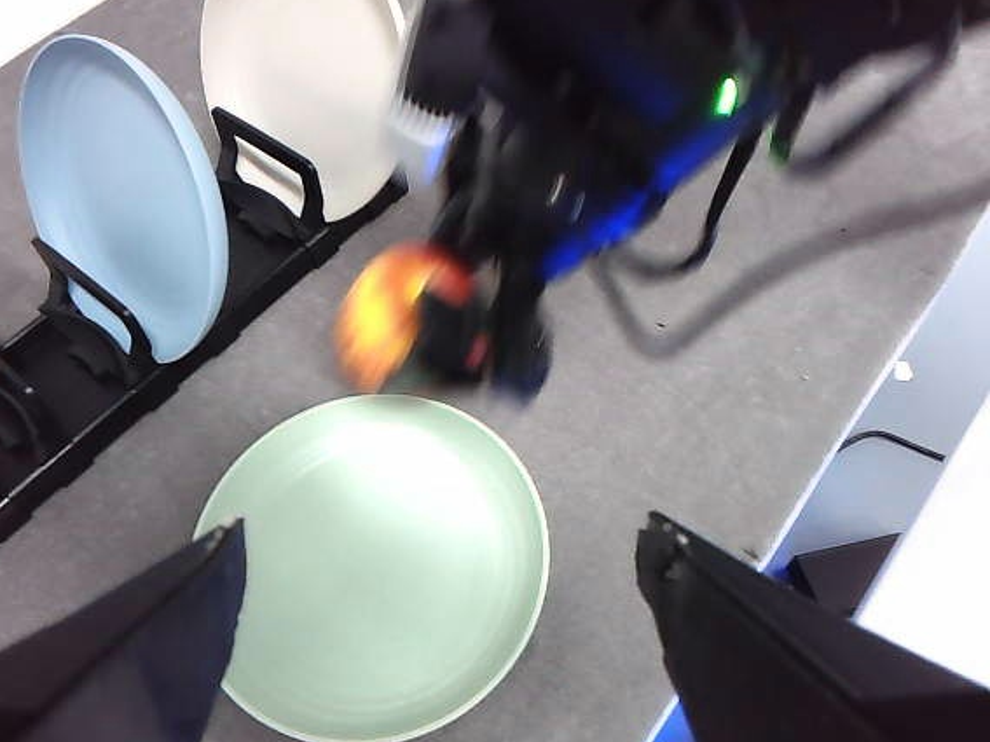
Locate the green plate with one point.
378,566
